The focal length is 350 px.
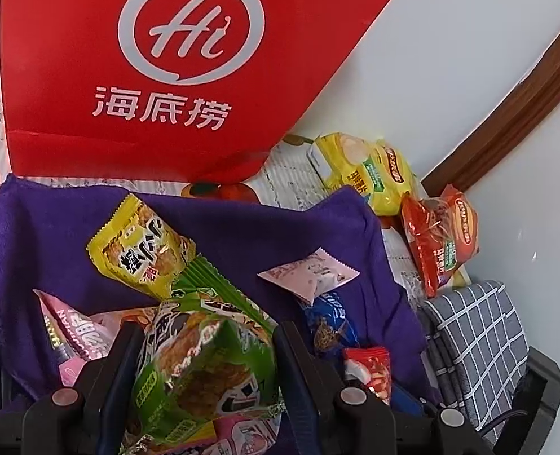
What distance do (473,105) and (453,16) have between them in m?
0.211

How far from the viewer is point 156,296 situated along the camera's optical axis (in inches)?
8.13

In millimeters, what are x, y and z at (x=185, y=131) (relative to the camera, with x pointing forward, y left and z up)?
(243, 68, 72)

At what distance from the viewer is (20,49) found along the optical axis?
0.137 meters

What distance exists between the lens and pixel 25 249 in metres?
0.175

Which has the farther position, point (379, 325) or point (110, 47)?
point (379, 325)

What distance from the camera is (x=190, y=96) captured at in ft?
0.704

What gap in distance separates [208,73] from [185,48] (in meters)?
0.025

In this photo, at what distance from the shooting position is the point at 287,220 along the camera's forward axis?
301mm

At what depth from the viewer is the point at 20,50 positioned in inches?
5.41

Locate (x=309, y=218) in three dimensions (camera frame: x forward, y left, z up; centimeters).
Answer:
(31.4, -2.7, 0.8)

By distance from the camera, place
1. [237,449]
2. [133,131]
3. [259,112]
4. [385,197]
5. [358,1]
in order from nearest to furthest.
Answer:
[237,449] < [358,1] < [133,131] < [259,112] < [385,197]

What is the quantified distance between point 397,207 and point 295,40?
0.936 ft

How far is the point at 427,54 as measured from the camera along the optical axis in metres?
0.392

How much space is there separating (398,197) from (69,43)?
0.393 metres

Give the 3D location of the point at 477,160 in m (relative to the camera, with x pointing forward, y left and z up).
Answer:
(0.593, -0.393, 0.131)

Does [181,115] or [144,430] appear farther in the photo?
[181,115]

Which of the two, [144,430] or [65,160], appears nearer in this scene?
[144,430]

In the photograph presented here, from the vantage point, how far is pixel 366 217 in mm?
346

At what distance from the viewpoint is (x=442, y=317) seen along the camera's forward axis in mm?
351

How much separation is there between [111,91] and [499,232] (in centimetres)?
67.0

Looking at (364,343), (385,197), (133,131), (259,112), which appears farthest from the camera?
(385,197)
